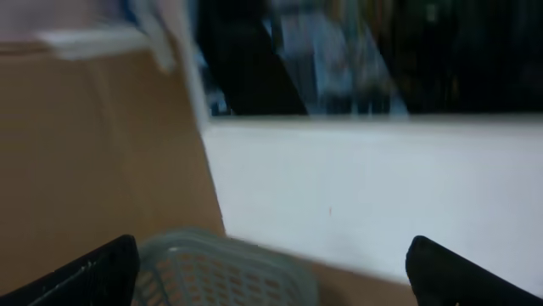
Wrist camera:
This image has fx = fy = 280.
Input: Camera-to-point at 2,87 range in meters? Return JSON.
Output: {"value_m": 0.382}
Input: Is the point at 398,31 or is the point at 23,189 the farther one from the camera? Return JSON.
Output: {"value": "point at 398,31"}
Input: From this vantage point, how far off is the point at 183,133 in meters? Return JSON.
Output: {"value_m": 0.666}
Input: From the camera, how far is the point at 173,184 in meters? Return JSON.
Output: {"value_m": 0.648}
Input: Along the viewing direction, how far away is the point at 22,158 in meters? Return JSON.
Output: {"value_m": 0.404}
Input: distance camera the point at 144,59
(Unit: meters) Return JSON.
Output: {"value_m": 0.560}
